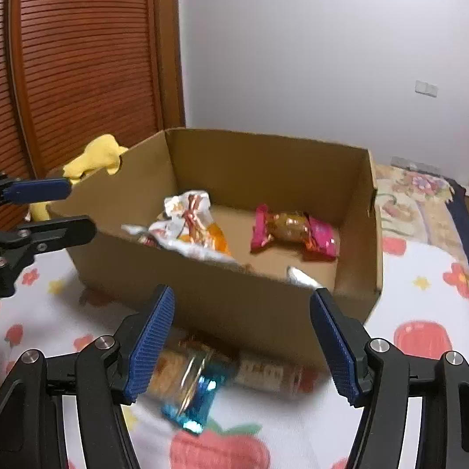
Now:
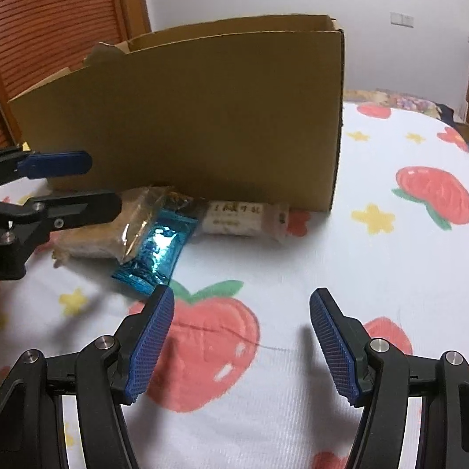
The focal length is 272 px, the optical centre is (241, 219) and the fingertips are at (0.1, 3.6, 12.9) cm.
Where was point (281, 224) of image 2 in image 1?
[295, 384]
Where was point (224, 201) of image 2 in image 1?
[253, 360]
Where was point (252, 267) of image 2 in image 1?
[269, 413]
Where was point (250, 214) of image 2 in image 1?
[273, 378]
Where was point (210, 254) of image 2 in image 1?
[238, 400]
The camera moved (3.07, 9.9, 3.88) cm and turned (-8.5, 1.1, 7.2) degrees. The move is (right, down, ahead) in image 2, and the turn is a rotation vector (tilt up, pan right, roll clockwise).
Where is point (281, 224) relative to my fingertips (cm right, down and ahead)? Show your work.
In image 1: (295, 384)
Lens distortion: too large to triangulate
Depth by eye ~ 17.5 cm
Right of the camera = (x - centre x) * depth / focal length = (281 - 241) * 17.5 / 272 = 2.6 cm
Down from the camera = (y - centre y) * depth / focal length = (224 - 219) * 17.5 / 272 = 0.3 cm
From the fingertips = (right, down, depth) - fingertips = (2.6, 0.3, 17.5) - (0.1, 3.6, 12.9) = (2.5, -3.3, 4.6) cm
Between the fingers? no
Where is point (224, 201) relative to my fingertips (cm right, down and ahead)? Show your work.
In image 1: (253, 360)
Lens distortion: too large to triangulate
Depth by eye ~ 18.7 cm
Right of the camera = (x - centre x) * depth / focal length = (224 - 241) * 18.7 / 272 = -1.2 cm
Down from the camera = (y - centre y) * depth / focal length = (201 - 219) * 18.7 / 272 = -1.2 cm
From the fingertips = (right, down, depth) - fingertips = (-1.2, -1.2, 18.7) - (0.1, 3.6, 12.9) = (-1.3, -4.8, 5.8) cm
Between the fingers? no
